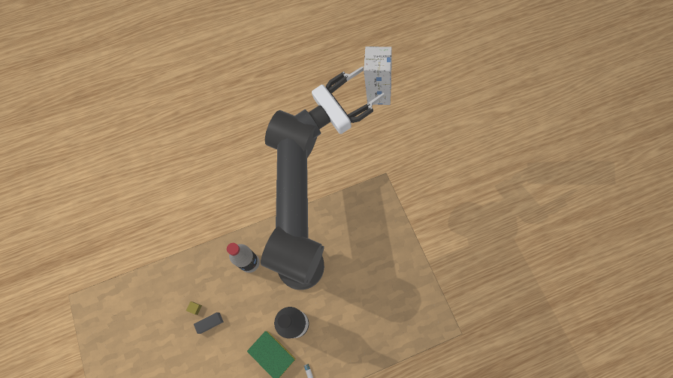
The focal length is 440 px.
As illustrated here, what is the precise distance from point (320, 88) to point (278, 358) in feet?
2.47

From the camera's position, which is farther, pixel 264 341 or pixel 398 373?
pixel 398 373

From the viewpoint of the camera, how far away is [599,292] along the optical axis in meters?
2.01

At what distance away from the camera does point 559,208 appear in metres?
2.14

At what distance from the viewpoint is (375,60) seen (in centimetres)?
112.8

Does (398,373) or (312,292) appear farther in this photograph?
(398,373)

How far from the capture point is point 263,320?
1265 mm

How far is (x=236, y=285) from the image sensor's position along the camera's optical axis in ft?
4.25

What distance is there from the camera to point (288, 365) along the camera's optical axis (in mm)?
1190

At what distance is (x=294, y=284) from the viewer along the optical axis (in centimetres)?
126.3

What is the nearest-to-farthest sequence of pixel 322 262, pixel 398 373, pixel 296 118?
pixel 296 118, pixel 322 262, pixel 398 373

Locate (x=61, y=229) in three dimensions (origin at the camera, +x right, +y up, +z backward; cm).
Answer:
(-132.3, -19.7, -209.9)

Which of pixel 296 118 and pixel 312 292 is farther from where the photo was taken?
pixel 312 292

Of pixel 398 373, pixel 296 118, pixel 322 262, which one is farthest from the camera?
pixel 398 373

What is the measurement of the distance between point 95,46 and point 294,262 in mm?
2121

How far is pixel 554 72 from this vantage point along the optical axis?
2381mm

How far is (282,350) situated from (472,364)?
3.540ft

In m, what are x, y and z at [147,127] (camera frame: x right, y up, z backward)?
(-0.986, 0.323, -2.273)

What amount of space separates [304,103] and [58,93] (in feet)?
4.33

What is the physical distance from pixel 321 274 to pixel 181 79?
5.231ft

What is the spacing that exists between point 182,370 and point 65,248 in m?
1.23

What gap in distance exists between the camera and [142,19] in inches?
97.92

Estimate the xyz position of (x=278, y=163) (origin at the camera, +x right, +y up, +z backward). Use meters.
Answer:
(-0.154, 0.066, -1.150)
